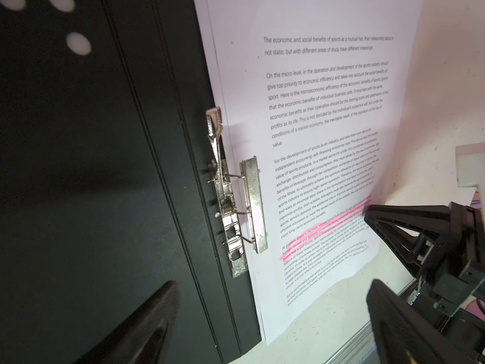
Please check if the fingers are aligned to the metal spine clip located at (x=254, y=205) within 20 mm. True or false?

true

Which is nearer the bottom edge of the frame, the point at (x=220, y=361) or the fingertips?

the point at (x=220, y=361)

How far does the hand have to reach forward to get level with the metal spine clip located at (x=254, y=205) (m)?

0.073 m

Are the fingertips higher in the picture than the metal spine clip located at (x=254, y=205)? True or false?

false

